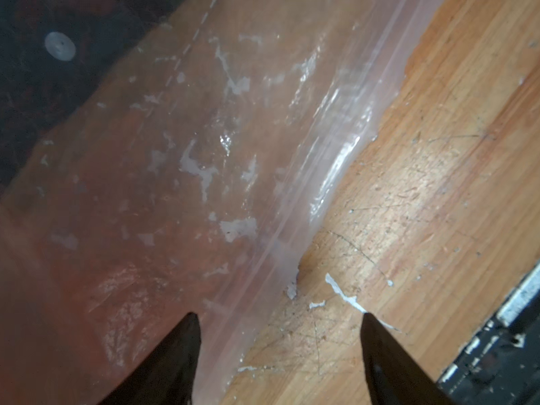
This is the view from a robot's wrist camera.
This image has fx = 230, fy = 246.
**Is the spot at pixel x=524, y=201 further back in the scene than the spot at pixel x=129, y=351? Reply YES or NO.**
NO

**Less than 6.3 cm from the camera: is that where the spot at pixel x=355, y=145 is? Reply YES or NO.**
NO

**How far is the spot at pixel x=75, y=100 from where the picture was taken? (in centimetres) A rough figure will do.**
14

**How far into the scene is the spot at pixel x=58, y=38, counting from the camera? (in centimetres) A rough figure will do.**
14

**From where this photo was taken, how far away is the spot at pixel x=201, y=131? (in centimetres) A rough figure will do.**
14

**Checking: how far is the spot at pixel x=334, y=249 from my camera right now? (in centimetres) A rough figure will do.**
13

**How long would a straight line from the spot at pixel x=129, y=351 to the spot at pixel x=355, y=145 be? (in centimetres) A rough figure will do.**
18

